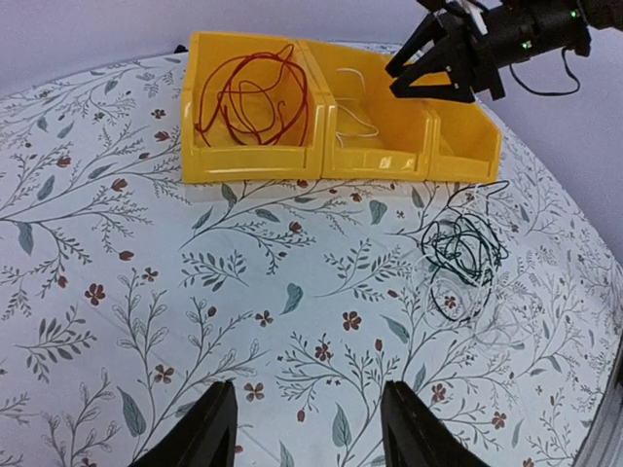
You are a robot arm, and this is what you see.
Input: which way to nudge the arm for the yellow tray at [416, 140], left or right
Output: Right.
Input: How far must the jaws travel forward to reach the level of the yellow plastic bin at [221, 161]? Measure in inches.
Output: 8 in.
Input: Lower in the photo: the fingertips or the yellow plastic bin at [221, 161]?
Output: The fingertips.
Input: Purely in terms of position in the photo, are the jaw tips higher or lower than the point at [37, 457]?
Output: Higher.
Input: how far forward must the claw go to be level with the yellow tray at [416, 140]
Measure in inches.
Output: 11 in.
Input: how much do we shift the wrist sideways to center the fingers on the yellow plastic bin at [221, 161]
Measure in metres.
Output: 0.07 m left.
